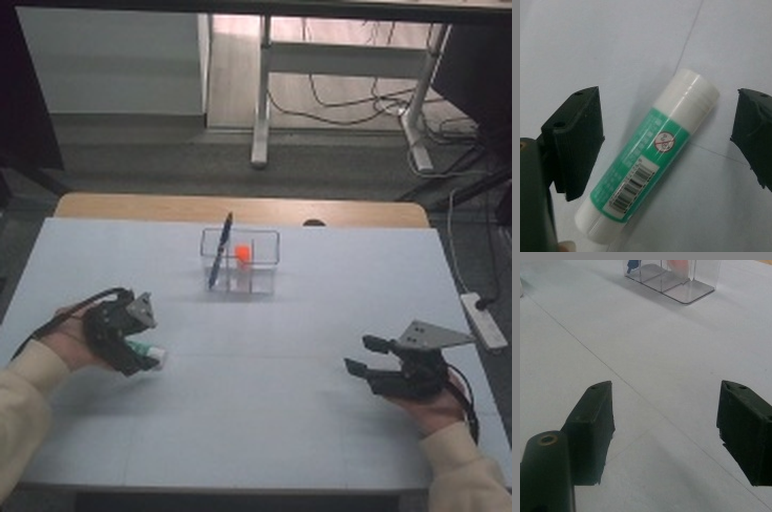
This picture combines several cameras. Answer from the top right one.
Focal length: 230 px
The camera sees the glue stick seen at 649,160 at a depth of 0.11 metres.
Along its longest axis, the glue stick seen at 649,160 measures 0.10 metres.
